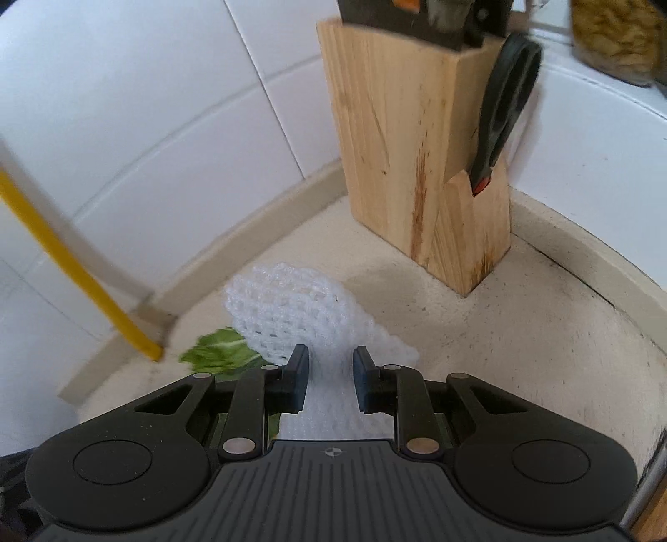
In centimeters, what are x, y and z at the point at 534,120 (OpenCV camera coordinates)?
(15.3, -12.5, 17.8)

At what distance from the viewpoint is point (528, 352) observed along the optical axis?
201mm

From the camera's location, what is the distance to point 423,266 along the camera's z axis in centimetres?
26.9

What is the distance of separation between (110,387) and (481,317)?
42.3 cm

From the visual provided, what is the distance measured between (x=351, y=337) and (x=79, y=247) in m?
0.284

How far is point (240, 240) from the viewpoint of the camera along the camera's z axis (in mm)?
337

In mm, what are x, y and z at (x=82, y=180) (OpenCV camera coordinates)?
(-231, -95, 205)

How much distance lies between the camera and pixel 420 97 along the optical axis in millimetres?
137

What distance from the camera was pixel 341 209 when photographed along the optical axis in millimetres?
356

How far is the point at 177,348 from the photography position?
0.309 metres

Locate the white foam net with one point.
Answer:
(291,308)

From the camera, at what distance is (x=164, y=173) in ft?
0.835

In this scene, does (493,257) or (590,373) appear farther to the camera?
(493,257)

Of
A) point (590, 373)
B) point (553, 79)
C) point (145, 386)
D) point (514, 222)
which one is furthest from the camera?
point (145, 386)

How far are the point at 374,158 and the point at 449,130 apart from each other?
75 millimetres

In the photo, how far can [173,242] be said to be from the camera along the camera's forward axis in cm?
30.0

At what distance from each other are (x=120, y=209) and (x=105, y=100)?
4.30 inches

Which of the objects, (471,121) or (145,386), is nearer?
(471,121)
